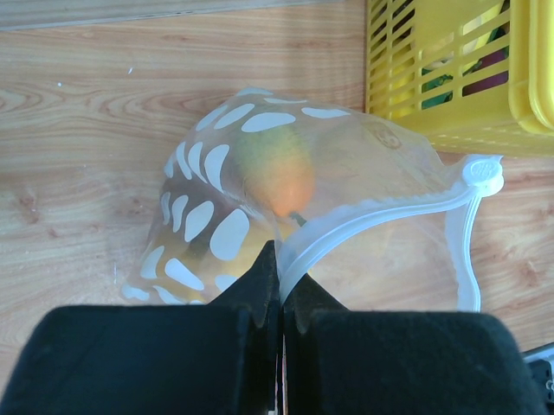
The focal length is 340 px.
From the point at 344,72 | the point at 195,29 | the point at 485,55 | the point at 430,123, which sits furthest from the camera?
the point at 344,72

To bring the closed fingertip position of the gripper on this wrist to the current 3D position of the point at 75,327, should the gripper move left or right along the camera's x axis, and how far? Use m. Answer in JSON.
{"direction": "left", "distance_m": 0.020}

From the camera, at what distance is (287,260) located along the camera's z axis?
11.2cm

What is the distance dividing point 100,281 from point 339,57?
358 mm

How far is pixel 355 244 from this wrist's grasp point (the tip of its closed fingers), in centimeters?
27.6

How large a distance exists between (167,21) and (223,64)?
6.8cm

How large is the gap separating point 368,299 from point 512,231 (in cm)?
25.7

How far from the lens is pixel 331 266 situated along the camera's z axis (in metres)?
0.399

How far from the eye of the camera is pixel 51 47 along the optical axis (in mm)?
309

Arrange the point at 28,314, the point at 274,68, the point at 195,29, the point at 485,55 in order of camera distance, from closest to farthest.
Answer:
the point at 485,55
the point at 28,314
the point at 195,29
the point at 274,68

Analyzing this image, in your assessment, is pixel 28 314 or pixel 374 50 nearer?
pixel 28 314

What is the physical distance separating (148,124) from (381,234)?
0.968ft

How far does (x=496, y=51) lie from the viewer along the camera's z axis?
207 mm

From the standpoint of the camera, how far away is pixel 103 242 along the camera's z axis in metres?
0.324

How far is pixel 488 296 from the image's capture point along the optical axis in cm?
47.7

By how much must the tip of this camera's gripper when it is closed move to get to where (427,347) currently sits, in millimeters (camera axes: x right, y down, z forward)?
(15, -5, -117)

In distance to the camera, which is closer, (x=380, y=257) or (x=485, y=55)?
(x=485, y=55)

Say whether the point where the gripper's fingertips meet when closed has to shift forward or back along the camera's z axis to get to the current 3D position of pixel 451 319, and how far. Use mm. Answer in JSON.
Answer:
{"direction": "back", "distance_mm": 115}

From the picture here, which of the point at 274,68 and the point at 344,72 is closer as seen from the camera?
the point at 274,68

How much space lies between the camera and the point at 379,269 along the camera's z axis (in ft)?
1.378

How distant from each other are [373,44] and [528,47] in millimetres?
225

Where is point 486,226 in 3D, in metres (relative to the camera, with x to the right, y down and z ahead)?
(0.288, 0.022, 0.474)

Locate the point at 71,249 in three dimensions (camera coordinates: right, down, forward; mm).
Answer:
(-199, 37, 316)

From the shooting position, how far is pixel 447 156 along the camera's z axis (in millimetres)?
426

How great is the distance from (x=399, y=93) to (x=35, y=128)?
0.340 meters

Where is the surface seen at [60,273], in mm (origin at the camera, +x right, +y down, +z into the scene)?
(-208, 59, 313)

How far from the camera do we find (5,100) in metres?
0.299
